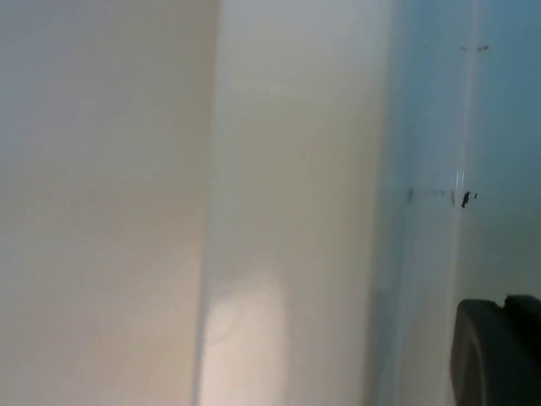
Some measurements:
Depth order question: does the spot at pixel (x=468, y=108) come after the spot at pixel (x=43, y=174) going away from the camera? Yes or no? Answer: No.
distance from camera to the spot at pixel (x=120, y=389)? Tell me briefly. Answer: Looks like 0.212 m.
Between the spot at pixel (x=151, y=102) and the spot at pixel (x=183, y=356), how far is it? Tell me briefly. Answer: I get 0.102 m.
How much distance separates the camera from the spot at pixel (x=198, y=52)? Tell me briefly. Answer: Depth: 0.202 m.
Estimate the camera's range to the spot at pixel (x=183, y=356). Tell me briefly. Answer: 0.204 m or so.
Work out how far the spot at pixel (x=468, y=108) is from the spot at pixel (x=198, y=52). Tell me briefly. Answer: Somewhere around 0.104 m.
From the viewpoint of this shot, is the spot at pixel (x=151, y=102) under 0.4 m away? Yes or no? Answer: Yes.
Calculate the distance from the spot at pixel (x=159, y=109) to the spot at pixel (x=120, y=389). Tell me briefly. Answer: Around 0.115 m.
